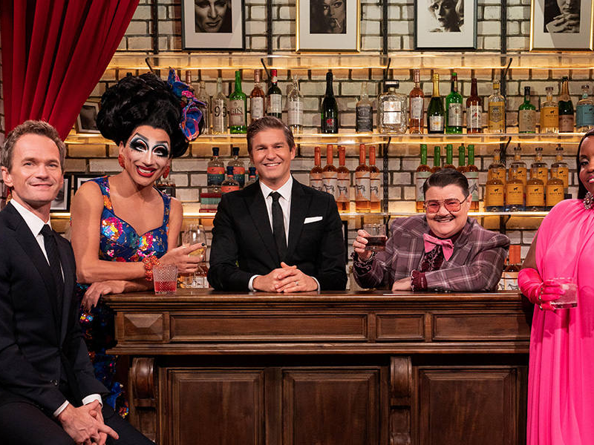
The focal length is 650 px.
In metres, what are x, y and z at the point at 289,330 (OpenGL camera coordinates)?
(-0.02, -0.36, -2.16)

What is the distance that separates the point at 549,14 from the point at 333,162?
1695mm

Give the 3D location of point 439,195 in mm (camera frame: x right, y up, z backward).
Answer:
(567, 108, -2539)

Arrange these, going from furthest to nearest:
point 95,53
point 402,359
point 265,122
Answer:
1. point 95,53
2. point 265,122
3. point 402,359

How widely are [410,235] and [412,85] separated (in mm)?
1779

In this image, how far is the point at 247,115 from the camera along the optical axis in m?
4.26

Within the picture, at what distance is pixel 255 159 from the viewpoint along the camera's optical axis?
2580 millimetres

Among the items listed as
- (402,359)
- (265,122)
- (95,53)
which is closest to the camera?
(402,359)

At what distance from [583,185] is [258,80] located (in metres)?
2.39

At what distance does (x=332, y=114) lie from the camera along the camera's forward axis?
4.12 meters

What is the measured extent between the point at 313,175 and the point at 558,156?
1.57 m

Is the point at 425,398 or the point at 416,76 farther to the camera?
the point at 416,76

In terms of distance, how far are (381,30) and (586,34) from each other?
1.34m

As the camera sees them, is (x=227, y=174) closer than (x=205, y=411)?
No

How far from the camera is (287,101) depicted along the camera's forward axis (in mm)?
4196

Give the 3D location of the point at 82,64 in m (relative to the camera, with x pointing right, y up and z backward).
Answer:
(-1.15, 0.85, -3.58)

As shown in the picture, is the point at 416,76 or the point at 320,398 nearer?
the point at 320,398

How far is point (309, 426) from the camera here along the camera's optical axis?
7.23 feet

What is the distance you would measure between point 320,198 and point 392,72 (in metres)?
1.89

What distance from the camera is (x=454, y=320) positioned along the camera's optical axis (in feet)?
6.98

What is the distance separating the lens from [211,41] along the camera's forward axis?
424 cm

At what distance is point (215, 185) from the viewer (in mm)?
4101

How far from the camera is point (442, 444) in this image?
7.11ft
